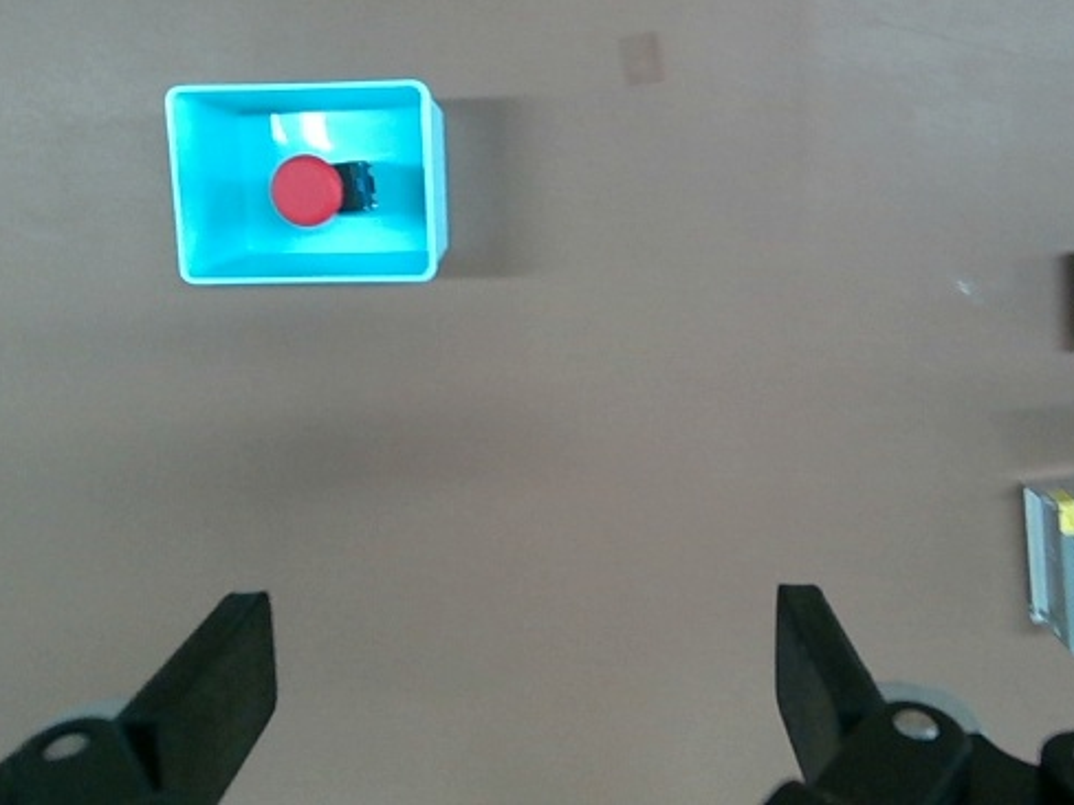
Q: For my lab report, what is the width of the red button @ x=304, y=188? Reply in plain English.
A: Best guess: 0.038 m.
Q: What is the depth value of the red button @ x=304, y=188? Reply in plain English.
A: Estimated at 0.455 m.
